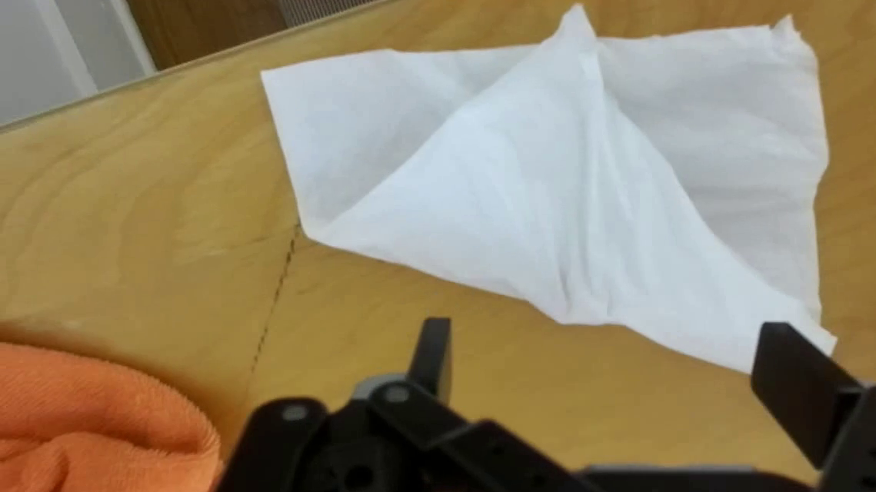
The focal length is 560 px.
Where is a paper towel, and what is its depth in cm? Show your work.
Pixel: (493, 200)
Edge pixels: (286, 164), (814, 199)
Span in the image = sqrt((814 - 286)^2 + (199 - 164)^2) = 529 px
True span: about 21.3 cm
Depth = focal length * true span / span in the image = 560 * 21.3 / 529 = 22.5 cm
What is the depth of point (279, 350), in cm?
24.1
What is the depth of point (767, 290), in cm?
24.2
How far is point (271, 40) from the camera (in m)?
0.206
